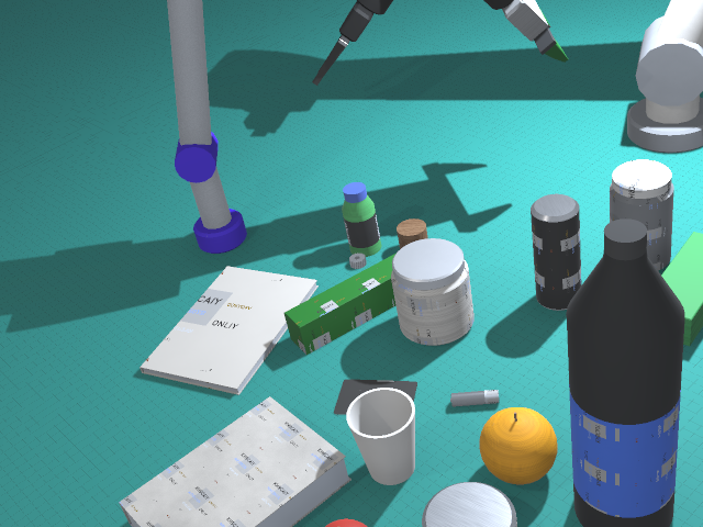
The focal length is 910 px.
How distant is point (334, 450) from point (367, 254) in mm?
375

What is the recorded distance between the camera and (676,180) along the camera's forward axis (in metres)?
1.247

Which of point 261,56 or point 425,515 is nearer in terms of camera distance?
point 425,515

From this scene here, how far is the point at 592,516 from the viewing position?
2.644ft

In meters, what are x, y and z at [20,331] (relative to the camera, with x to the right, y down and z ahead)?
(-0.445, 0.091, 1.224)

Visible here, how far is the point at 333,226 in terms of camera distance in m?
1.299

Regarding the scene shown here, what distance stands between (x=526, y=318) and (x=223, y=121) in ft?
2.564

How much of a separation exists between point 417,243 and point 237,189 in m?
0.459

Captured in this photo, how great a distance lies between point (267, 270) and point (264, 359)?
0.599 ft

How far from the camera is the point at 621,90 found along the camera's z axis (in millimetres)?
1478

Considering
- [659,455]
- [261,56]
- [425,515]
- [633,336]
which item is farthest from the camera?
[261,56]

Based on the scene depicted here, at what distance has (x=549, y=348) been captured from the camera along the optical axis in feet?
3.362

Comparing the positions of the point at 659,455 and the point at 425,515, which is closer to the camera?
the point at 659,455

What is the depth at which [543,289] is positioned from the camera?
1.061m

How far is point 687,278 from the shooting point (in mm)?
1022

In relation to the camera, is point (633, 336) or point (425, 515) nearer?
point (633, 336)

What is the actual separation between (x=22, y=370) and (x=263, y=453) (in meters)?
0.406

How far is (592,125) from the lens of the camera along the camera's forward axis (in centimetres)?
140.3

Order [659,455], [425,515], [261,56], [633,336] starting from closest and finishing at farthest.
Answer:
[633,336]
[659,455]
[425,515]
[261,56]

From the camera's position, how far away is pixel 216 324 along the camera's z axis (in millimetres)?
1146

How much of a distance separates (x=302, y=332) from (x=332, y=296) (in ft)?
0.198

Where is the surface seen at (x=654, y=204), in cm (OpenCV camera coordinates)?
(34.3, -6.7, 103.4)

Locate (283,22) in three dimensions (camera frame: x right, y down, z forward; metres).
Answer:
(-0.147, -0.523, 1.979)
